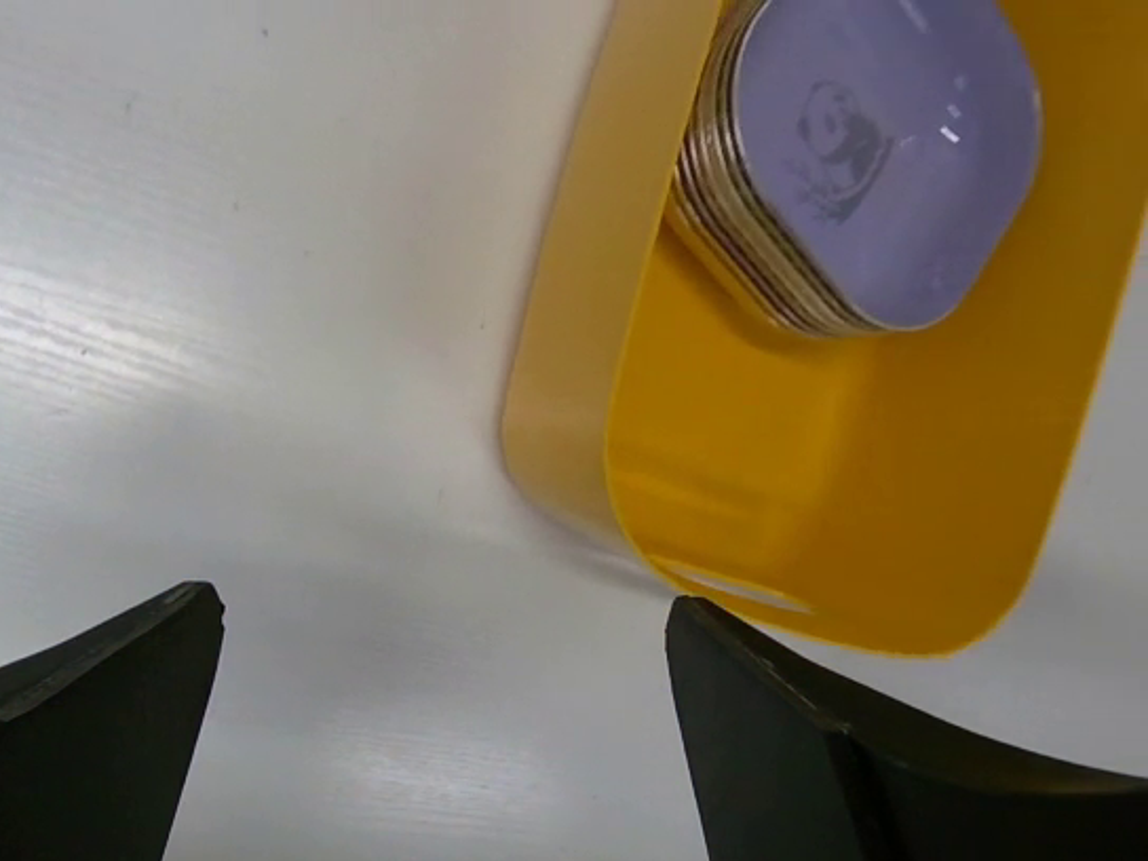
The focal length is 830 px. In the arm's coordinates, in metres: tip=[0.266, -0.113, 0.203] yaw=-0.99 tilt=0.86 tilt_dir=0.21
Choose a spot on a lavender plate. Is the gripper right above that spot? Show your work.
Lavender plate: at (887, 115)
Going straight down, the gripper lands at: (268, 512)
Error right in the picture ≈ 0.268 m
Error up in the picture ≈ 0.177 m
Picture right, in the arm's axes = (cos(yaw), sin(yaw)) = (cos(-0.99), sin(-0.99)) = (0.549, -0.836)
Picture up, in the arm's axes = (-sin(yaw), cos(yaw)) = (0.836, 0.549)
Move = error right × picture right + error up × picture up = 0.268 × (0.549, -0.836) + 0.177 × (0.836, 0.549) = (0.295, -0.127) m
Target = tip + move = (0.266, -0.113) + (0.295, -0.127) = (0.561, -0.240) m
Length of the move = √(0.295² + (-0.127)²) = 0.321 m
Lined up (within 0.02 m)? 0.321 ≥ 0.02, so no
